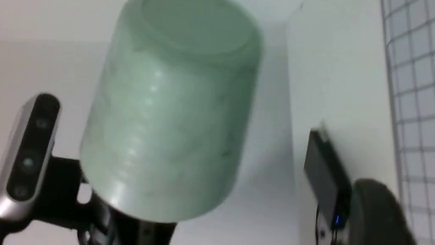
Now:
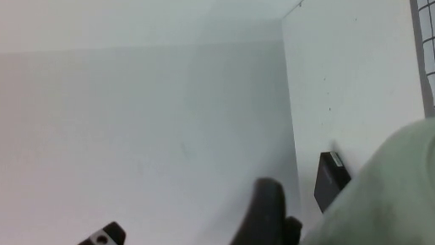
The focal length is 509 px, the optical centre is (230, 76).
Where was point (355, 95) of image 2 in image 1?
[338, 79]
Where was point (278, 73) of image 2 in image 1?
[282, 72]
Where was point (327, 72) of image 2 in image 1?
[319, 63]
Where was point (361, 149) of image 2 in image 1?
[341, 125]
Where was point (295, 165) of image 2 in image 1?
[292, 156]
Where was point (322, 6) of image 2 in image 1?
[318, 6]
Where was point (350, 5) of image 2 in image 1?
[338, 2]
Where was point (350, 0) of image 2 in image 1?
out of view
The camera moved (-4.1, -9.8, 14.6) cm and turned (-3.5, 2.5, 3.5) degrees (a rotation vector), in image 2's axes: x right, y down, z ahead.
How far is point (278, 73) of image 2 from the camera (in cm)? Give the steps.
Match in image 1: (282, 72)
Lens distortion: small
Corrected for the turn = (282, 72) rotated by (3.5, -2.5, -3.5) degrees = (258, 38)
Parallax in y = 38 - 73 = -35 px
Pixels from centre = 38 - 76 = -38 px
Depth = (focal length · move down - pixels from centre · move ahead) / parallax = (509 · (-9.8) - (-38) · 14.6) / (-35) = (-4988.2 - (-554.8)) / (-35) = -4433.4 / (-35) = 126.7 cm
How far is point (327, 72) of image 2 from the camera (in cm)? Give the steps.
Match in image 1: (319, 63)
Lens distortion: small
Corrected for the turn = (319, 63) rotated by (3.5, -2.5, -3.5) degrees = (295, 27)
Parallax in y = 27 - 72 = -45 px
Pixels from centre = 27 - 76 = -49 px
Depth = (focal length · move down - pixels from centre · move ahead) / parallax = (509 · (-9.8) - (-49) · 14.6) / (-45) = (-4988.2 - (-715.4)) / (-45) = -4272.8 / (-45) = 95.0 cm
